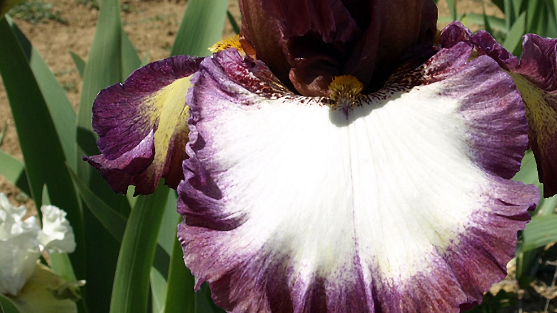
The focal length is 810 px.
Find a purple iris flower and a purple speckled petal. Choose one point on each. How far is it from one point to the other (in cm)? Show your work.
Purple iris flower: pixel (348, 100), depth ≈ 23.3 cm
Purple speckled petal: pixel (353, 200), depth ≈ 21.6 cm
Gap in the image plane ≈ 2.6 cm
Depth gap = 23.3 - 21.6 = 1.7 cm
Distance = √(gap in the image plane² + depth gap²) = √(2.6² + 1.7²) = 3.1 cm
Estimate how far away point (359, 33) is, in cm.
24.3
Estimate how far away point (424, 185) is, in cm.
21.9
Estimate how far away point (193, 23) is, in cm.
37.9
